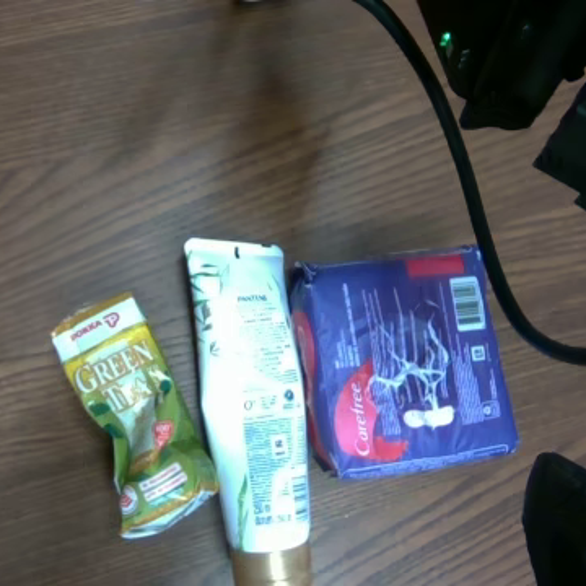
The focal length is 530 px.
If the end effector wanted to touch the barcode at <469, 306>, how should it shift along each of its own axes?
14 centimetres to the right, 7 centimetres down and 21 centimetres forward
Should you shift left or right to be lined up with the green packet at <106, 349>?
left
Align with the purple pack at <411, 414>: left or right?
right
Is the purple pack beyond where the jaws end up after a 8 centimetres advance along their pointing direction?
yes
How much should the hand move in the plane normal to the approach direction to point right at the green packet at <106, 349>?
8 centimetres to the left and 9 centimetres down
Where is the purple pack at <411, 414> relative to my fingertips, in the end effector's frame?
10 centimetres to the right, 12 centimetres down and 17 centimetres forward
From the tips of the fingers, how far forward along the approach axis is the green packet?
about 19 centimetres
